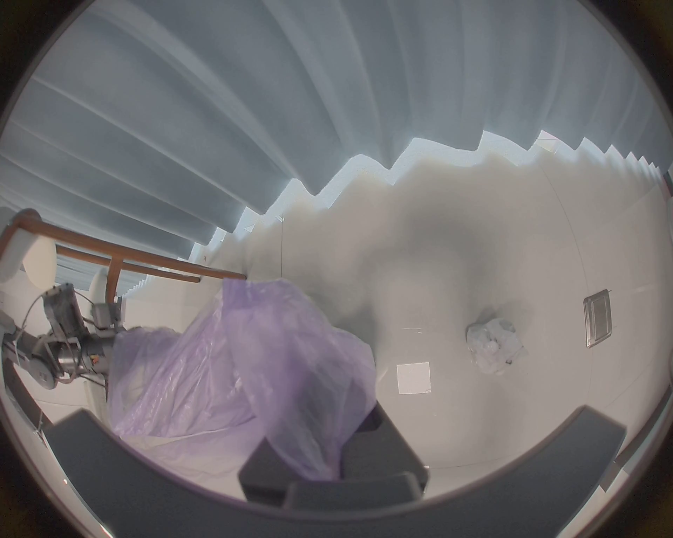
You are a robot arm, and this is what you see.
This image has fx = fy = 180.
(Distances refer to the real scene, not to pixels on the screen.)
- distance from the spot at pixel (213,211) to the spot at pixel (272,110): 41.4 centimeters.
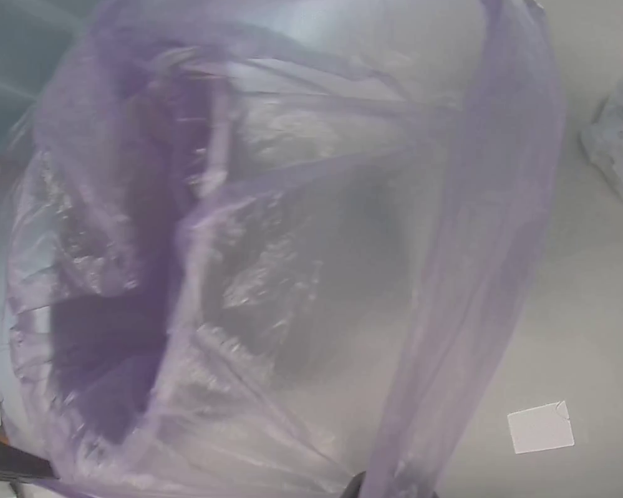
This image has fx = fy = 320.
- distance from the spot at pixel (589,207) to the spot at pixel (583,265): 5.4 centimeters.
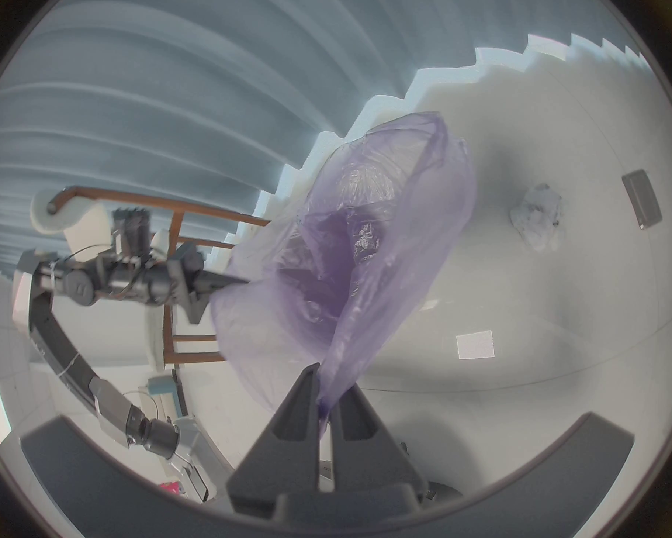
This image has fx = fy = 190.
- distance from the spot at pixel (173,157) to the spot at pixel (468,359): 95.2 centimeters.
